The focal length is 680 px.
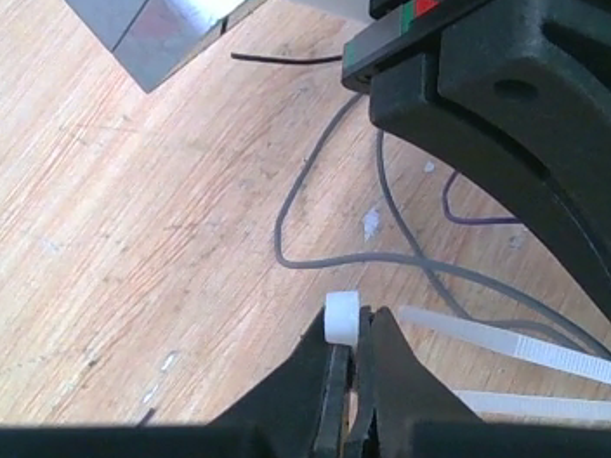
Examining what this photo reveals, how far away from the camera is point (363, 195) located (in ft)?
0.978

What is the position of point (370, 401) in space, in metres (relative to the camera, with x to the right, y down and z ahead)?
(0.009, 0.023, 0.090)

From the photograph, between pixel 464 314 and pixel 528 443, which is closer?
pixel 528 443

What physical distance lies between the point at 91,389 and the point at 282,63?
19.0cm

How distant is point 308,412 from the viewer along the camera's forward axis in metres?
0.085

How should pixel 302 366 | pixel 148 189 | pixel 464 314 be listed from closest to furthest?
pixel 302 366 < pixel 464 314 < pixel 148 189

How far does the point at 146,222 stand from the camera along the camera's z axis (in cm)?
34.6

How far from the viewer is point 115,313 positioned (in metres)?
0.324

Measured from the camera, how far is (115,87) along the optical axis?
0.417 meters

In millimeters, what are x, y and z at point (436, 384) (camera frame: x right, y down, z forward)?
(19, 22, 95)

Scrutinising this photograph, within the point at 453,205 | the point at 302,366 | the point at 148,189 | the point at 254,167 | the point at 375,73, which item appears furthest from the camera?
the point at 148,189

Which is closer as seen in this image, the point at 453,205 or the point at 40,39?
the point at 453,205

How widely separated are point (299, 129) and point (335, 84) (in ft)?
0.099

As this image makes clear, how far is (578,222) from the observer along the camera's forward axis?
0.130 meters

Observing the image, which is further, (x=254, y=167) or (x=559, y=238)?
(x=254, y=167)

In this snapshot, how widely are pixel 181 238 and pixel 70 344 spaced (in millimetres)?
72

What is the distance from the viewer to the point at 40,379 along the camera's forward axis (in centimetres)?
32.2

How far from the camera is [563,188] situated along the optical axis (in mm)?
125

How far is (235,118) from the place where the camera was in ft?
1.179

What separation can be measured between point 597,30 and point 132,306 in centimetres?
26.1

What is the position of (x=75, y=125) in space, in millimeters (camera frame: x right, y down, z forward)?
(-136, -61, 414)

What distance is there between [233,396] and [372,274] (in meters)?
0.074

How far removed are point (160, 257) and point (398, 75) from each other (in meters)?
0.223
